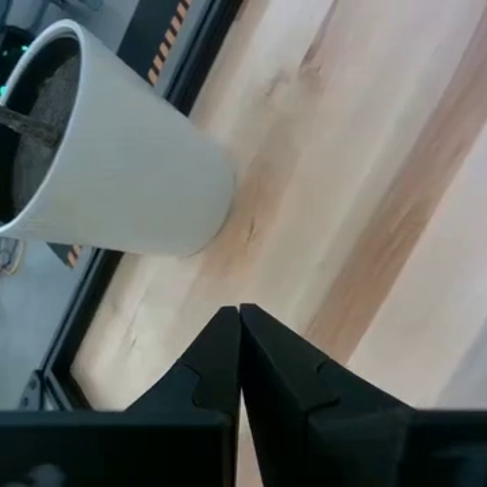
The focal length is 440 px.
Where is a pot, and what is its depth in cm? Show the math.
Location: (134, 191)
Endpoints: (94, 246), (124, 65)
Apparent size = √((124 − 94)² + (246 − 65)²) = 183 px
Actual size ≈ 10.6 cm
Depth = focal length × actual size ÷ apparent size = 440 × 10.6 ÷ 183 = 25.5 cm
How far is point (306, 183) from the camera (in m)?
0.273
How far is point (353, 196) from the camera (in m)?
0.249
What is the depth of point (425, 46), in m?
0.239
